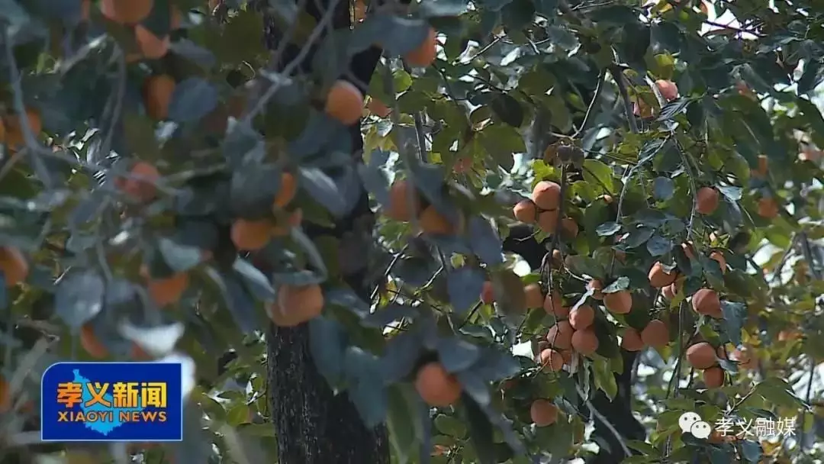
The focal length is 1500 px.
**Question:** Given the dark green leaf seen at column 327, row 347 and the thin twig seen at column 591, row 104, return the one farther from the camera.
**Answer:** the thin twig

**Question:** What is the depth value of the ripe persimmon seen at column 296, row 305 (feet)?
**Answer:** 5.5 ft

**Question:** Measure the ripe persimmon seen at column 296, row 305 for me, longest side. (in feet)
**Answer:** 0.2 ft

